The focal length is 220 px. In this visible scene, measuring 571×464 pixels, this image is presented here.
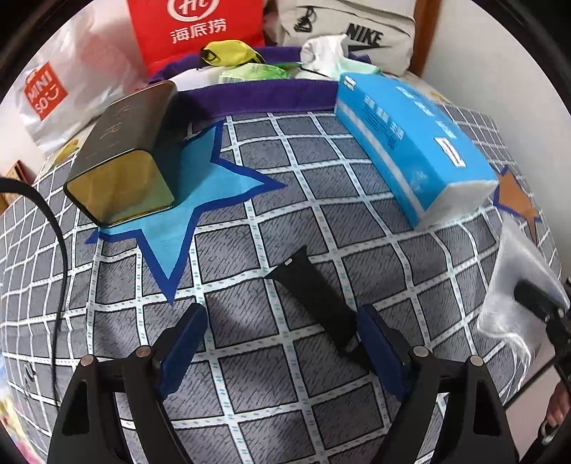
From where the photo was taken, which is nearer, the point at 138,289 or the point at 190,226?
the point at 138,289

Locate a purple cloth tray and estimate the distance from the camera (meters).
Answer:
(271, 96), 0.187 meters

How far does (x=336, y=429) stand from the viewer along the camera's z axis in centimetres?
8.9

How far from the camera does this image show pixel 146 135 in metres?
0.103

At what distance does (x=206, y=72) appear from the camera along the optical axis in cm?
18.5

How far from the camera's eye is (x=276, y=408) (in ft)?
0.309

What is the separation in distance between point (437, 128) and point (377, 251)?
0.349 feet

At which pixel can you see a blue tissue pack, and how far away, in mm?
(411, 150), 116 mm

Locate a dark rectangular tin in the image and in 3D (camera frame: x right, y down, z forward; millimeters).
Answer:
[121, 157], at (-94, -53, 95)

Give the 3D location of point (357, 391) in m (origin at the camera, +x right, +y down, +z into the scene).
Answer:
(0.042, 0.080, 0.098)

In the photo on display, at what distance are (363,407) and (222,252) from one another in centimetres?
12.6

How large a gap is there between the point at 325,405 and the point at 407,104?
0.218 meters

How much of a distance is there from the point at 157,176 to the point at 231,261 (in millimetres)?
74

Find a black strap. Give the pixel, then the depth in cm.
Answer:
[314,299], 11.9 cm

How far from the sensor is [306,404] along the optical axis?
95 millimetres

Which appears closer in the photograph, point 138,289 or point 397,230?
point 138,289

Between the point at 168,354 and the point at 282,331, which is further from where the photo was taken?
the point at 282,331

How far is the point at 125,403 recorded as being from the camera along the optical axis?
0.262 feet

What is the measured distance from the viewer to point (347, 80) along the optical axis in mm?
155

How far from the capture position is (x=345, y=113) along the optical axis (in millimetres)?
184

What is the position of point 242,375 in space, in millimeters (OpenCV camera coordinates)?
(-21, 68, 101)

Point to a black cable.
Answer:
[64,252]
